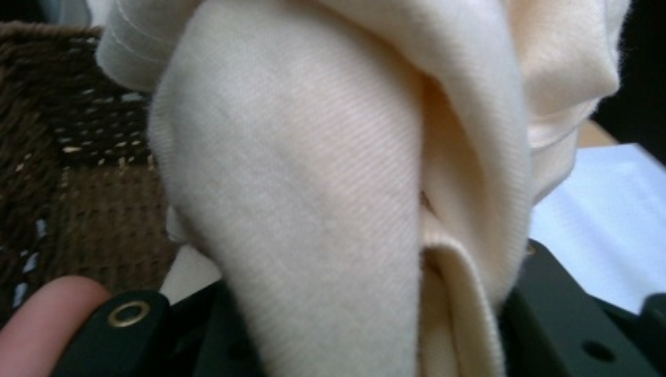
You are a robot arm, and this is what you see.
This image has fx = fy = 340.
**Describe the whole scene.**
A cream-coloured piece of fabric fills the middle of the view, gathered between the dark jaws of a gripper. A brown woven basket is on the left, and something flat and white lies on the right. A fingertip shows in the lower left corner.

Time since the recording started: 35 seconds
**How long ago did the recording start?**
The recording started 35 seconds ago.

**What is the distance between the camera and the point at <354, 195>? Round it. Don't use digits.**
five centimetres

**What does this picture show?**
A bunched-up piece of cream fabric is held up close to the camera between dark gripper jaws, with a brown woven basket behind it.

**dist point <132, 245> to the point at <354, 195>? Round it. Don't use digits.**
twenty-six centimetres

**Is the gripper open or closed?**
Closed on the fabric.

